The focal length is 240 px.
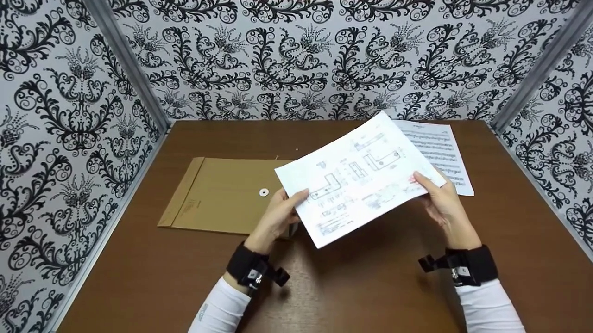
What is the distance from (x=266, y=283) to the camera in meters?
0.51

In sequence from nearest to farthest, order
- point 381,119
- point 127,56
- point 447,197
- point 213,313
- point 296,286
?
point 213,313 < point 447,197 < point 296,286 < point 381,119 < point 127,56

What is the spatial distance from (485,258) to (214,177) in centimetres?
63.6

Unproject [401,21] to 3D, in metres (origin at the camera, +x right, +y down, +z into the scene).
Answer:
(0.266, -0.357, 0.605)

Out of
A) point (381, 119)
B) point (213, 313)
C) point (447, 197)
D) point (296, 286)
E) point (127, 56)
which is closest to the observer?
point (213, 313)

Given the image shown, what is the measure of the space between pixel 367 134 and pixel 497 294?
369mm

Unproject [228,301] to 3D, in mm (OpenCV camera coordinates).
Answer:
(-113, 233, 411)

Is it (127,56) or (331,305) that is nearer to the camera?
(331,305)

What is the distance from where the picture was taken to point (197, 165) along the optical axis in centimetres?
73.0

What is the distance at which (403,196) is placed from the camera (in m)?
0.47

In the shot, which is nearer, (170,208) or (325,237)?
(325,237)

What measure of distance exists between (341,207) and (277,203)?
12.7 centimetres

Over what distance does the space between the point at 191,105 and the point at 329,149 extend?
55.0cm

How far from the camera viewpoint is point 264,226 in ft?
1.49

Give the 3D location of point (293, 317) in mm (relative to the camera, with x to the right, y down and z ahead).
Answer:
(-2, 296, 468)

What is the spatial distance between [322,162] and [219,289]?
324mm

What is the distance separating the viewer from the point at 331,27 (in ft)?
2.04

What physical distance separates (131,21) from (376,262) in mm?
872

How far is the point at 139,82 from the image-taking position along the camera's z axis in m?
0.77

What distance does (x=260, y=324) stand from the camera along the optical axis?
0.47 meters

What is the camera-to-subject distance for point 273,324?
46.8 cm

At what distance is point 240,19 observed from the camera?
62.0 centimetres

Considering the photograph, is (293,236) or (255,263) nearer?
(255,263)
